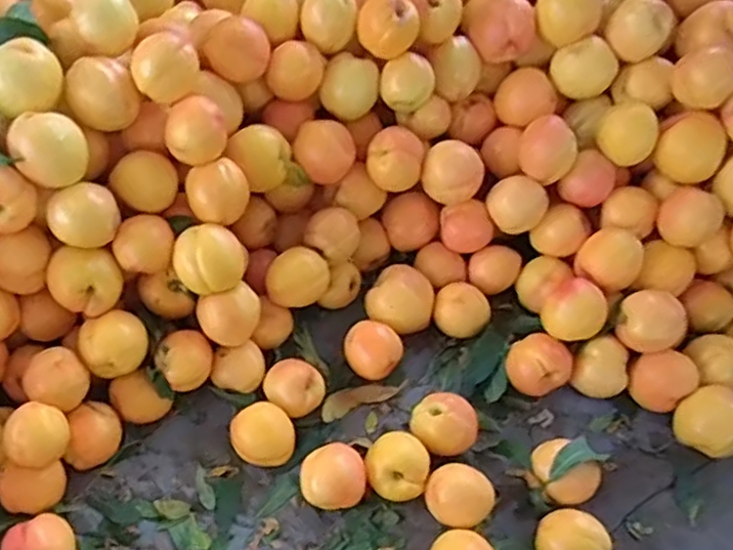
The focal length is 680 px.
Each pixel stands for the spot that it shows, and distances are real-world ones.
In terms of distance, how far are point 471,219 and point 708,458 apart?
353 millimetres

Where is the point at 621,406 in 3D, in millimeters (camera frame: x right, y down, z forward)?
(272, 145, 747)

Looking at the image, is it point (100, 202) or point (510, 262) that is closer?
point (100, 202)

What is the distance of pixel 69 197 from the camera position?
62.1 centimetres

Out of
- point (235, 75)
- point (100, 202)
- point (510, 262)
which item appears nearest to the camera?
point (100, 202)

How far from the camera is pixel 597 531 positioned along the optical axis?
62.7 cm

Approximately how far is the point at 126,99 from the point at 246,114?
0.148 meters

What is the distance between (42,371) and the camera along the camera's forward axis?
63.0 centimetres

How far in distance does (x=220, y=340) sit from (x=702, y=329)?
53.9 centimetres

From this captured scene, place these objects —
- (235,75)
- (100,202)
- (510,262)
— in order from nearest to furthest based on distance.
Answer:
1. (100,202)
2. (235,75)
3. (510,262)

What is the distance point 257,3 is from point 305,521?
53.4 centimetres

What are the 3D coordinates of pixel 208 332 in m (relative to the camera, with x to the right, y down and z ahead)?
(-0.167, 0.062, 0.697)

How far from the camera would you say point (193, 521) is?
64.4cm

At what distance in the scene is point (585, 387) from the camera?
75.2 centimetres

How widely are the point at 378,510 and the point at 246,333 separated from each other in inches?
8.99

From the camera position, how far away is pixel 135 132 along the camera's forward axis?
695 mm

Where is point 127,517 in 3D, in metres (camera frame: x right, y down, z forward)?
(-0.244, 0.247, 0.643)

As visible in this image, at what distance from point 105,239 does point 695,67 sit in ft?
2.003

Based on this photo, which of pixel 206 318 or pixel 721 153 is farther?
pixel 721 153

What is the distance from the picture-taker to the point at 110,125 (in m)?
0.658

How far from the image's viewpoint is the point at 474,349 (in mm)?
770

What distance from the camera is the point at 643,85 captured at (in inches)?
31.39

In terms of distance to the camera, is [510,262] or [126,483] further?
[510,262]
